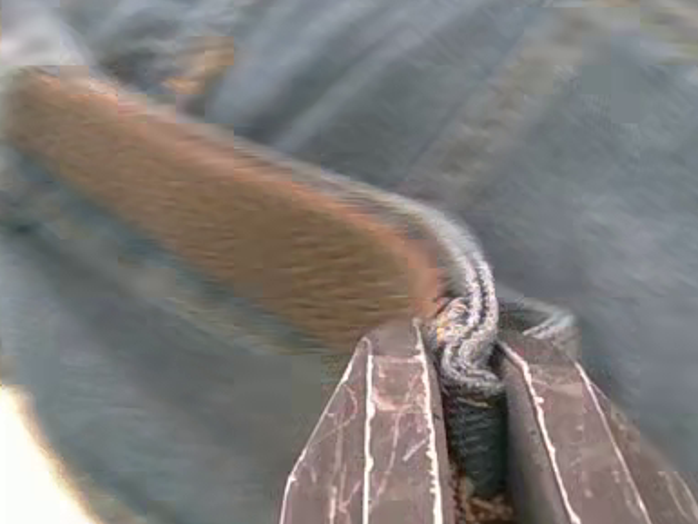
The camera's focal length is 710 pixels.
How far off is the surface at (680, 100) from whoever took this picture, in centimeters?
14.4 cm
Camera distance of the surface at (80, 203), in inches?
6.1 in
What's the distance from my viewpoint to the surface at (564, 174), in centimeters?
15.0 cm
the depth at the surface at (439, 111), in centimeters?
16.8 cm
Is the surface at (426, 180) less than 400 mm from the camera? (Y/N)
Y
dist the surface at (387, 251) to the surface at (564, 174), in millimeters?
59 mm
